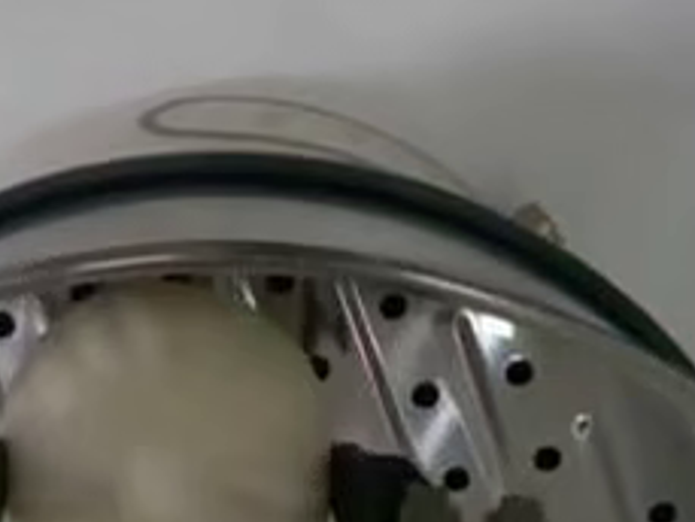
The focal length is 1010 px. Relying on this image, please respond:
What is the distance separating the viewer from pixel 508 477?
0.27 metres

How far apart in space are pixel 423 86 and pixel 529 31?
0.04 meters

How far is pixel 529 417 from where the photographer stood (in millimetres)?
263

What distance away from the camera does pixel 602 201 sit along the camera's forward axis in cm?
41.5

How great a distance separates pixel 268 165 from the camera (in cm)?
23.0

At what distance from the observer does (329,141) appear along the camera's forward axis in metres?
0.38

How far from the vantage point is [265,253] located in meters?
0.20

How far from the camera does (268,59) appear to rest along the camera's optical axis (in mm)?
375

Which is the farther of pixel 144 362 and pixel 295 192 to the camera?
pixel 144 362

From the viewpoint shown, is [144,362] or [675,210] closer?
[144,362]

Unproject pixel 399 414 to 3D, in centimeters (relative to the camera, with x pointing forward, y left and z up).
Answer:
(25.8, -1.1, -3.8)

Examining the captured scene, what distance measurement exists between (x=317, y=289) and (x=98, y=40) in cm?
16.7

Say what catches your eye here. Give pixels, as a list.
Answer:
- creamy baozi [171, 414]

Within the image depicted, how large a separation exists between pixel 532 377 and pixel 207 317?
0.08 m

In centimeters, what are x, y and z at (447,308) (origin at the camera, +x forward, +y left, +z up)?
(25.2, -2.2, -1.1)

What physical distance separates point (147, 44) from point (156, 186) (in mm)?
149

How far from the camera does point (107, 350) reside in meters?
0.23
